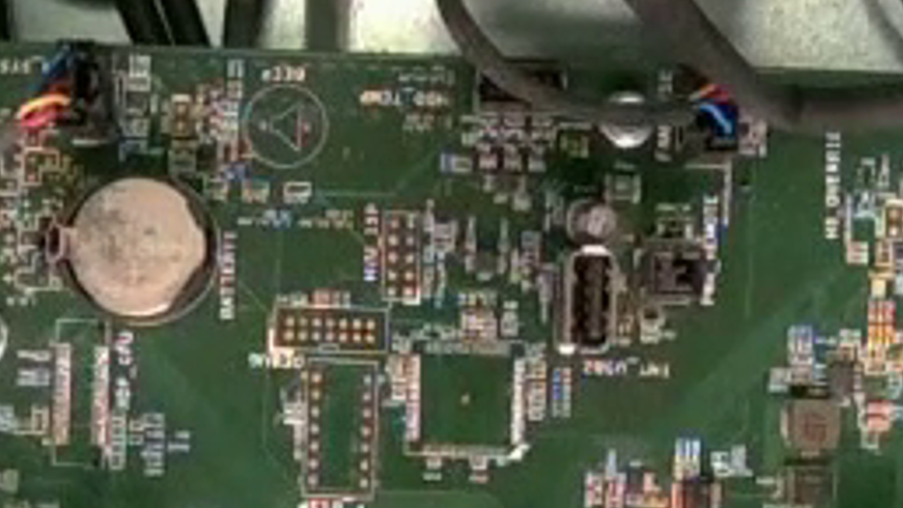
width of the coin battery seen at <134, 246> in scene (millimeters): 21
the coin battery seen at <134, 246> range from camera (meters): 0.20
